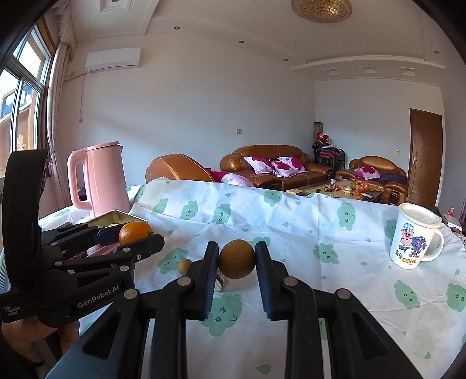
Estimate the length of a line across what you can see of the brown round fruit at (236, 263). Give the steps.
True span ≈ 2.6 cm
Edges: (236, 239), (236, 278)
Span in pixels = 278 - 239 = 39 px
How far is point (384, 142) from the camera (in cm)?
276.4
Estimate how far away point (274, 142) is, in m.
3.41
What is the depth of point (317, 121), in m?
4.03
